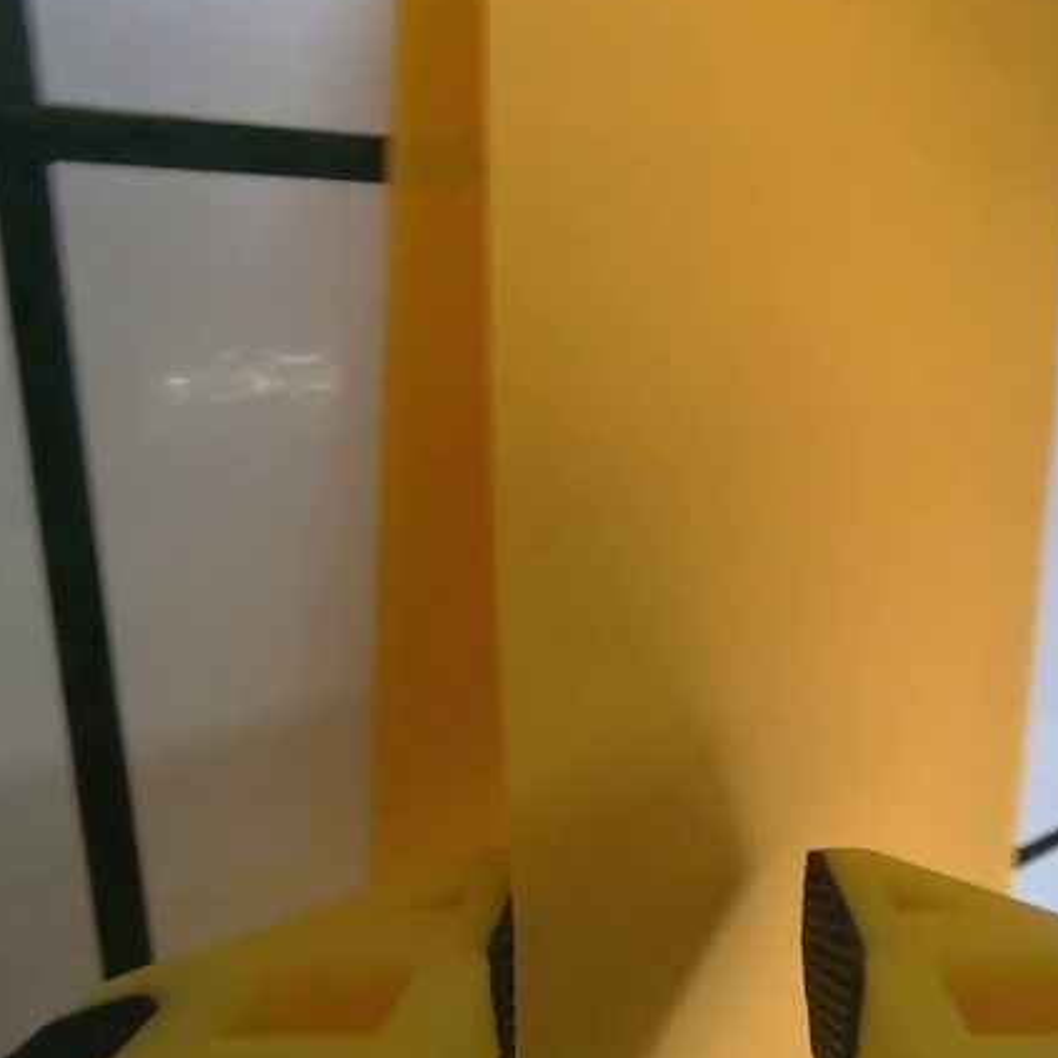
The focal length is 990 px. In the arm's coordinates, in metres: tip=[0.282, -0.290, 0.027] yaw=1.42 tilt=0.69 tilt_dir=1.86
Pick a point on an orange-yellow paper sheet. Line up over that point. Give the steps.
Orange-yellow paper sheet: pixel (784, 143)
Spot straight below the gripper: (604, 837)
Offset right in the image: about 0.026 m
Offset up in the image: about 0.072 m
Image right, in the arm's axes = (cos(yaw), sin(yaw)) = (cos(1.42), sin(1.42)) = (0.150, 0.989)
Image up, in the arm's axes = (-sin(yaw), cos(yaw)) = (-0.989, 0.150)
Move = offset right * image right + offset up * image up = 0.026 * (0.150, 0.989) + 0.072 * (-0.989, 0.150) = (-0.067, 0.037) m
Goal = tip + move = (0.282, -0.290) + (-0.067, 0.037) = (0.215, -0.253) m
Length of the move = sqrt((-0.067)^2 + 0.037^2) = 0.077 m
Already lined up (within 0.02 m)? 0.077 >= 0.02, so no
